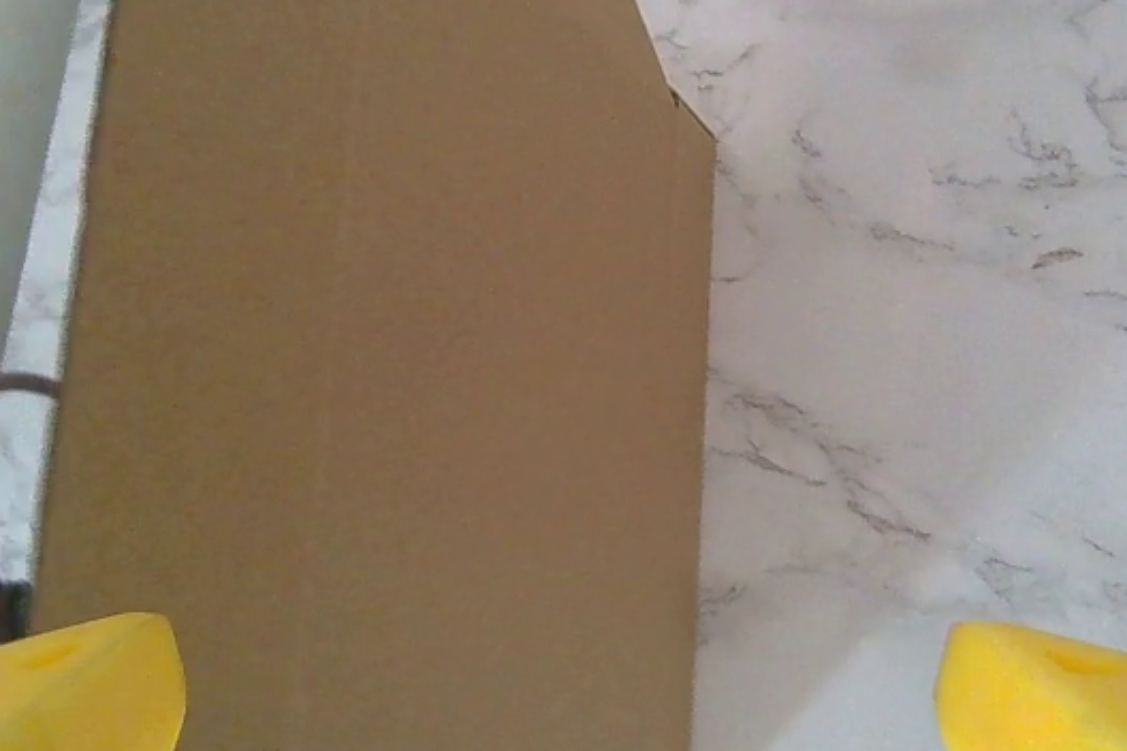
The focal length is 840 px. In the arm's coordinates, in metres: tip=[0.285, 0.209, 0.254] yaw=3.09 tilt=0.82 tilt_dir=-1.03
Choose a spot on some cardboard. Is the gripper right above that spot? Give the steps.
Cardboard: at (376, 438)
Spot straight below the gripper: (910, 569)
Offset right in the image ≈ -0.075 m
Offset up in the image ≈ 0.032 m
Image right, in the arm's axes = (cos(yaw), sin(yaw)) = (cos(3.09), sin(3.09)) = (-0.999, 0.052)
Image up, in the arm's axes = (-sin(yaw), cos(yaw)) = (-0.052, -0.999)
Move = offset right × image right + offset up × image up = -0.075 × (-0.999, 0.052) + 0.032 × (-0.052, -0.999) = (0.073, -0.036) m
New position = tip + move = (0.285, 0.209) + (0.073, -0.036) = (0.358, 0.173) m
Length of the move = √(0.073² + (-0.036)²) = 0.081 m
Lined up (within 0.02 m)? 0.081 ≥ 0.02, so no
